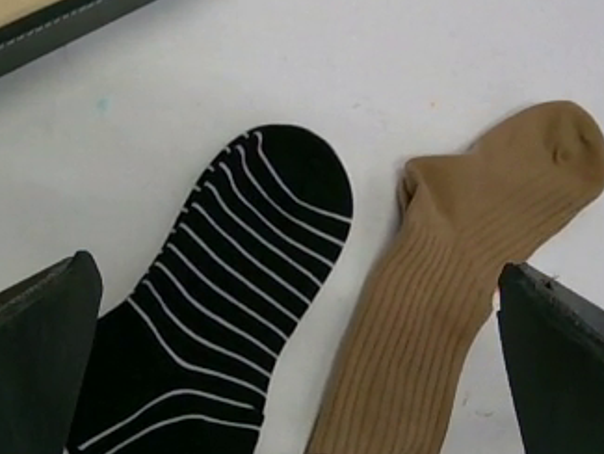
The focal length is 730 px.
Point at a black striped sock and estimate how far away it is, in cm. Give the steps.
Position in the image: (184, 356)
Edge pixels: (130, 296), (277, 354)
Size in pixels = √((277 - 130)² + (354 - 296)²) = 158 px
Real size ≈ 7.6 cm
Depth = focal length × real size / size in pixels = 730 × 7.6 / 158 = 35.1 cm
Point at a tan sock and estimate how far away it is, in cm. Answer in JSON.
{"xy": [482, 207], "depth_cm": 44.1}
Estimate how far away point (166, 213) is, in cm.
33.6
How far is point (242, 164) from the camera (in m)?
0.357
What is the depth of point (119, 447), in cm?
29.5
